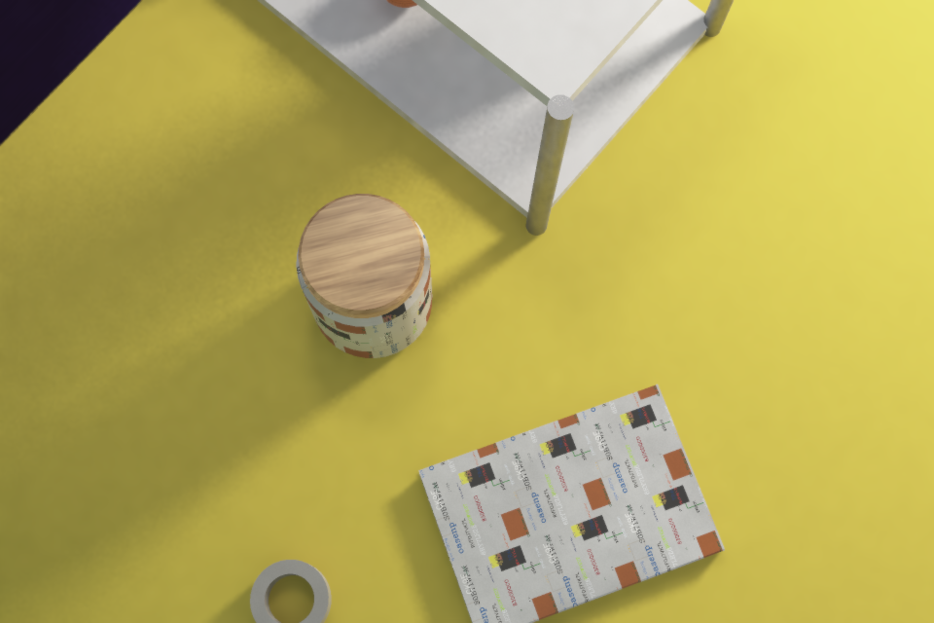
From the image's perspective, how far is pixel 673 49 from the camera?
0.92 metres

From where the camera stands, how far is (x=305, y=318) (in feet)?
2.89

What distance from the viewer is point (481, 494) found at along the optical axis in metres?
0.84

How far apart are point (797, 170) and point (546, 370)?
9.17 inches

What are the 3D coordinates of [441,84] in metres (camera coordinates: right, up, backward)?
(-0.018, 0.162, -0.911)

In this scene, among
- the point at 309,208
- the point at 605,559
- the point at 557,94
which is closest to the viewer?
the point at 557,94

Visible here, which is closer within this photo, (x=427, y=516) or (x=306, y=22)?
(x=427, y=516)

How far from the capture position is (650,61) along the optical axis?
91.7 cm

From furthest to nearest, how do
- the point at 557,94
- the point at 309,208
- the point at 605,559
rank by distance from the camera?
the point at 309,208 → the point at 605,559 → the point at 557,94

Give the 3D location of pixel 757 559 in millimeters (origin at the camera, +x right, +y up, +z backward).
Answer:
(192, -164, -844)

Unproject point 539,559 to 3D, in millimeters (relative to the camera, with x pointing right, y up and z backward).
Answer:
(47, -161, -829)

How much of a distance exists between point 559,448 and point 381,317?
0.522ft

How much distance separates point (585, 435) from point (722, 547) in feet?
0.38

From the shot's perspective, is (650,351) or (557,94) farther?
(650,351)

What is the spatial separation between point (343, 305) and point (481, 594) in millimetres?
213

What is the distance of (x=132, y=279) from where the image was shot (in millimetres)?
886

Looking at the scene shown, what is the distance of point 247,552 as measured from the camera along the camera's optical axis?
84.1 cm

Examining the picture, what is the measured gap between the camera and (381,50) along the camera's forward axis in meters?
0.92

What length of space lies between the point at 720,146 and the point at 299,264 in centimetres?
32.6

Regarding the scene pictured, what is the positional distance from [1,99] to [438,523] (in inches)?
37.78

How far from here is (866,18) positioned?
3.087ft

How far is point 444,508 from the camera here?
83.6 centimetres

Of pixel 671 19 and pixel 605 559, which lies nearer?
pixel 605 559
